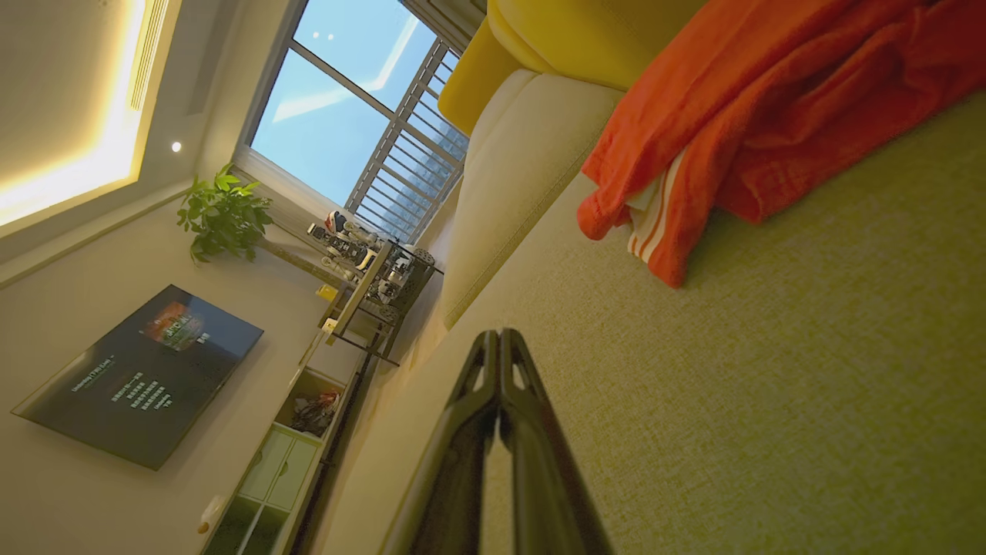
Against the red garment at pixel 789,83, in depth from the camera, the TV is farther.
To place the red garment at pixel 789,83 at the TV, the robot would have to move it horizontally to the left in the image.
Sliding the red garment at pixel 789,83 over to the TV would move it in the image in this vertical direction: down.
